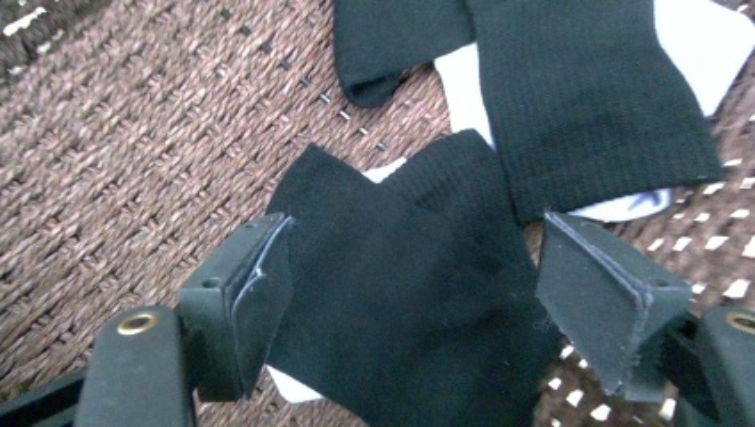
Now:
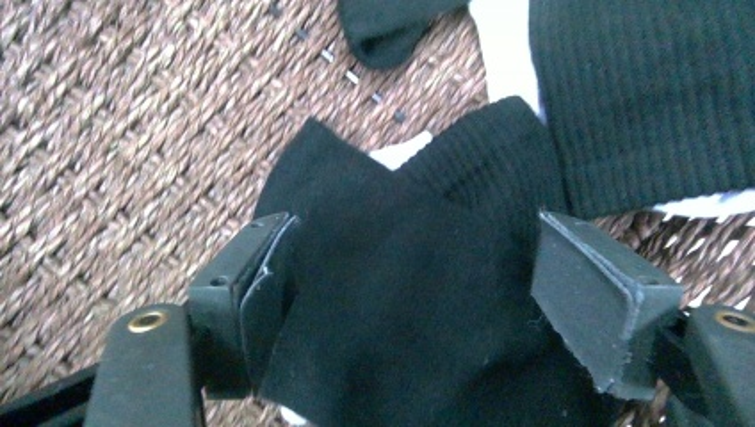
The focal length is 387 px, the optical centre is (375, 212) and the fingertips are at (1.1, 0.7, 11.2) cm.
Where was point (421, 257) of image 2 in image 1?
[397, 250]
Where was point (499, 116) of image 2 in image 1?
[458, 143]
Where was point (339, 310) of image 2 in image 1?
[330, 296]
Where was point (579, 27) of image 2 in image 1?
[514, 78]
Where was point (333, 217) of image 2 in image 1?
[326, 219]
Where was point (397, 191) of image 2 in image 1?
[378, 199]
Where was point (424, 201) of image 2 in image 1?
[399, 207]
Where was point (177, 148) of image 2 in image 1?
[202, 167]
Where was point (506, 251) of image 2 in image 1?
[466, 249]
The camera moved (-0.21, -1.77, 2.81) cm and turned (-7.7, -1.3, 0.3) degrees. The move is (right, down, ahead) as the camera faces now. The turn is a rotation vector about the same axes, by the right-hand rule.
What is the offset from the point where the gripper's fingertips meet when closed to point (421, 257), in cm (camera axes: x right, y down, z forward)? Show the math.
In image 1: (397, 250)
Lens distortion: small
Corrected for the turn = (397, 250) rotated by (7.7, 1.3, -0.3) degrees = (406, 198)
Parallax in y = 198 - 257 = -59 px
Pixels from centre = 198 - 212 = -14 px
Depth = (focal length * move down - pixels from centre * move ahead) / parallax = (387 * (-1.77) - (-14) * 2.81) / (-59) = (-684.99 - (-39.34)) / (-59) = -645.65 / (-59) = 10.9 cm
Right of the camera = (x - centre x) * depth / focal length = (421 - 375) * 10.9 / 387 = 1.3 cm
Down from the camera = (y - centre y) * depth / focal length = (257 - 212) * 10.9 / 387 = 1.3 cm
From the fingertips = (right, down, depth) - fingertips = (1.3, 1.3, 10.9) - (1.1, 0.7, 11.2) = (0.2, 0.6, -0.3) cm
Would closing now pinch that exact spot? yes
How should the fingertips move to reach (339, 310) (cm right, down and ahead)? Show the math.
In image 1: (330, 296)
Lens distortion: small
Corrected for the turn = (330, 296) rotated by (7.7, 1.3, -0.3) degrees = (340, 243)
Parallax in y = 243 - 310 = -67 px
Pixels from centre = 243 - 212 = 31 px
Depth = (focal length * move down - pixels from centre * move ahead) / parallax = (387 * (-1.77) - 31 * 2.81) / (-67) = (-684.99 - 87.11) / (-67) = -772.1 / (-67) = 11.5 cm
Right of the camera = (x - centre x) * depth / focal length = (339 - 375) * 11.5 / 387 = -1.1 cm
Down from the camera = (y - centre y) * depth / focal length = (310 - 212) * 11.5 / 387 = 2.9 cm
From the fingertips = (right, down, depth) - fingertips = (-1.1, 2.9, 11.5) - (1.1, 0.7, 11.2) = (-2.2, 2.2, 0.3) cm
Would closing now pinch that exact spot? no
